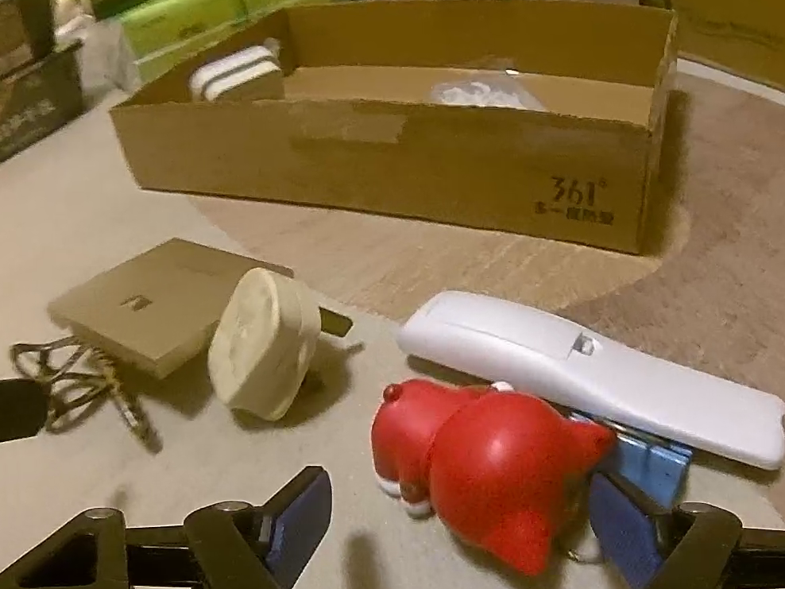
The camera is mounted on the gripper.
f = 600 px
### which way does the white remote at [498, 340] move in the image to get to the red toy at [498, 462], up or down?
down

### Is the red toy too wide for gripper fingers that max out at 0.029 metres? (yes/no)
yes

